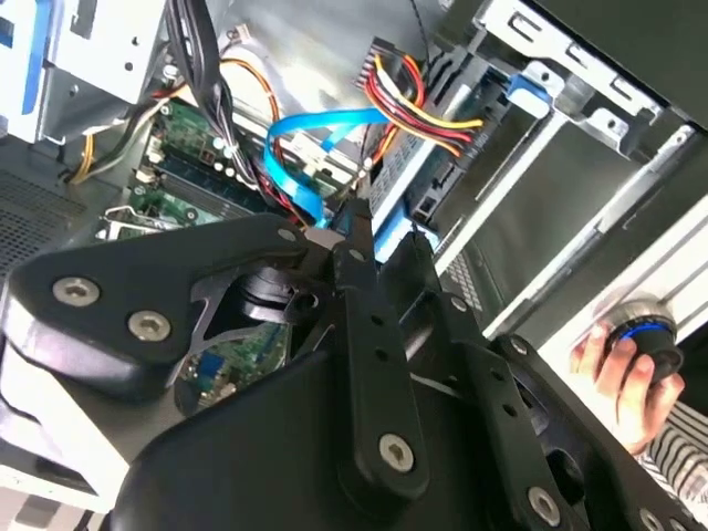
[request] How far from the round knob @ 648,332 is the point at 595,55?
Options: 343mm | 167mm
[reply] 343mm
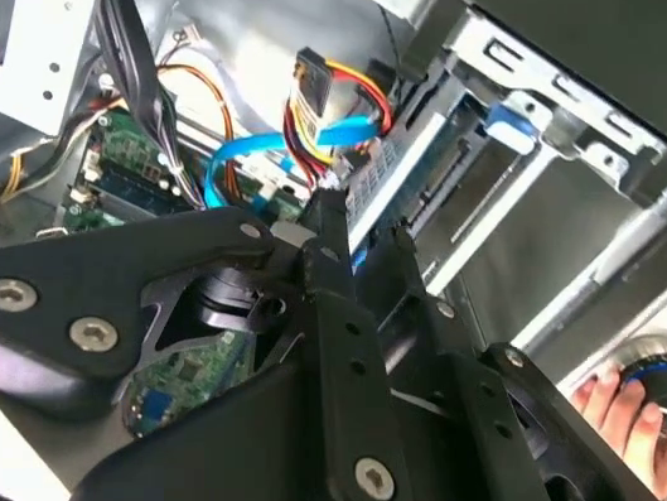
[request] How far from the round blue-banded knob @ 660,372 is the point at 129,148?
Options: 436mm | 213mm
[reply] 436mm
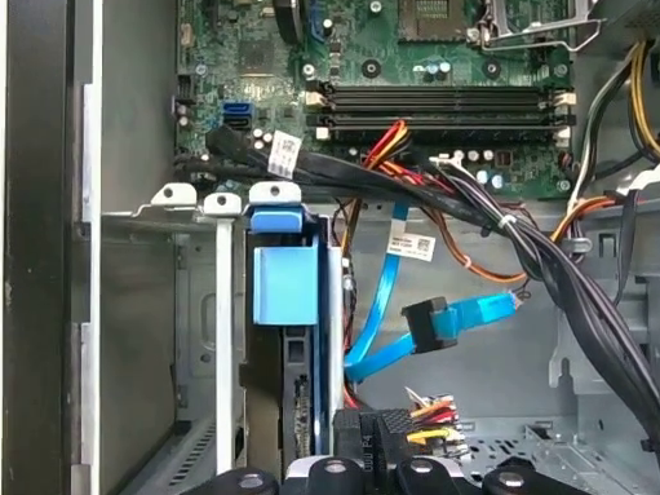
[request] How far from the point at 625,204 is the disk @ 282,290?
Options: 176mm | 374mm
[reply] 176mm
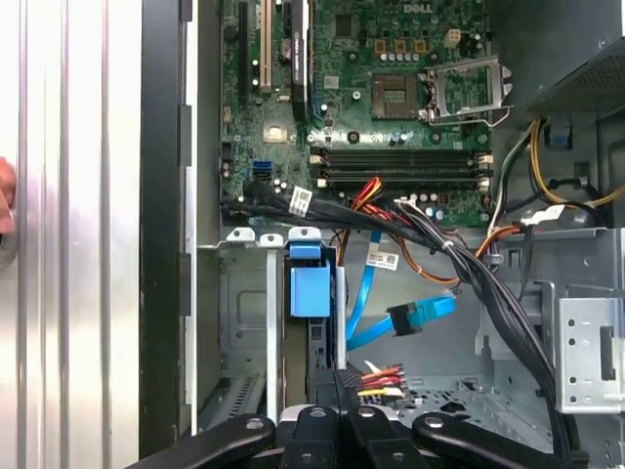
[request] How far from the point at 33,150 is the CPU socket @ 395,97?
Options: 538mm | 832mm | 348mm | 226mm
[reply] 348mm
